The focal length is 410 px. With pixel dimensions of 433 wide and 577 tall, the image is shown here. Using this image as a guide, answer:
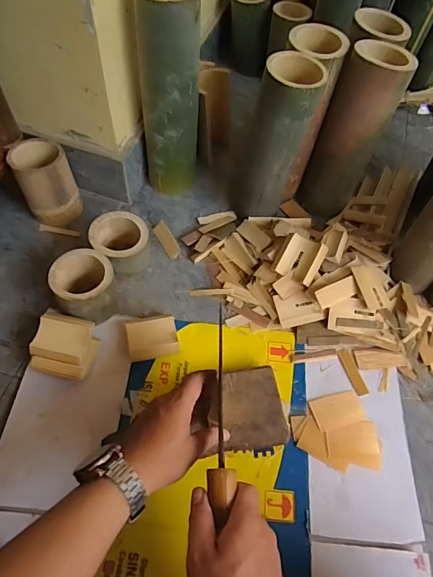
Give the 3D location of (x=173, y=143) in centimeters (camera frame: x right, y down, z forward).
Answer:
(-7.3, -24.7, 70.9)

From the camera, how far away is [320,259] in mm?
655

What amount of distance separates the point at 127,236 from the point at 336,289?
1.177 feet

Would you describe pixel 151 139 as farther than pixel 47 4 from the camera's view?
Yes

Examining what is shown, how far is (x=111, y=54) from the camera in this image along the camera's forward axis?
59.8 cm

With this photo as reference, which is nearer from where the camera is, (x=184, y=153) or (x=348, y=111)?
(x=348, y=111)

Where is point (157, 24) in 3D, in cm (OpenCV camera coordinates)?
(-7.9, -35.0, 55.6)

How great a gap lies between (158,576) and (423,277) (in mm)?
567

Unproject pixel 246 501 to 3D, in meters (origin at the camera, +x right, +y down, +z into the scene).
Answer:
(0.028, 0.198, 0.380)

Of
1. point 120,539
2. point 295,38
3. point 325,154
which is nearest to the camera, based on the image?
point 120,539

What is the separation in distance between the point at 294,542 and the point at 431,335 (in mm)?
368

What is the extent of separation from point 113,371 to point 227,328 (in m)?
0.182

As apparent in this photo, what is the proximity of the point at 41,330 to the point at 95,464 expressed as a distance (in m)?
0.260

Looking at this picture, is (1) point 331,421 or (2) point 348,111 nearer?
(1) point 331,421

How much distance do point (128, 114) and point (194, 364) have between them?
429 mm

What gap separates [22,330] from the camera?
24.86 inches

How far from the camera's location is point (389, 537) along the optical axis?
50.0 cm

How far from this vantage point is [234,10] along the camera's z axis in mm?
970

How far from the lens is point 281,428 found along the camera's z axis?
0.538 meters

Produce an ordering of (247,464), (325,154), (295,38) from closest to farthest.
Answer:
(247,464)
(295,38)
(325,154)

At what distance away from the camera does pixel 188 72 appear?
0.621 meters

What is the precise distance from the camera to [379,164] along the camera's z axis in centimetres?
95.1

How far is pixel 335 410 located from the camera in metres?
0.582
